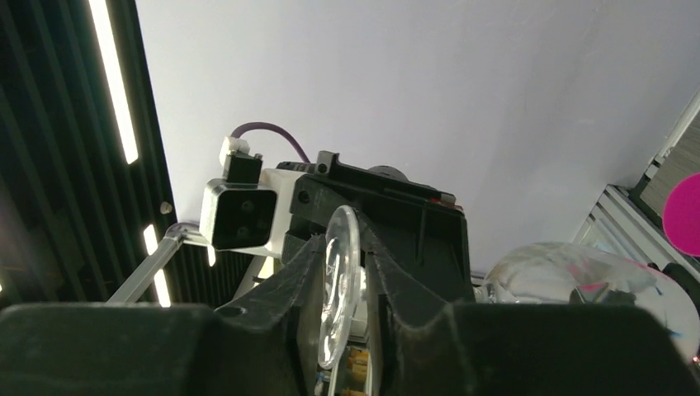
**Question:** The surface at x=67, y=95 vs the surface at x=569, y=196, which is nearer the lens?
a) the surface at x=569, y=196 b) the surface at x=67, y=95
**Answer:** a

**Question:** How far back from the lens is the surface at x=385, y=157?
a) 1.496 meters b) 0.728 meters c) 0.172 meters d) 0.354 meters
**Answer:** b

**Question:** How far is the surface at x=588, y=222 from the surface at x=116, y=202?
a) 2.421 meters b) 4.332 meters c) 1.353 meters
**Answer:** a

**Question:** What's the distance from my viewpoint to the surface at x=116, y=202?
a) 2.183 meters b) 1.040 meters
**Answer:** a

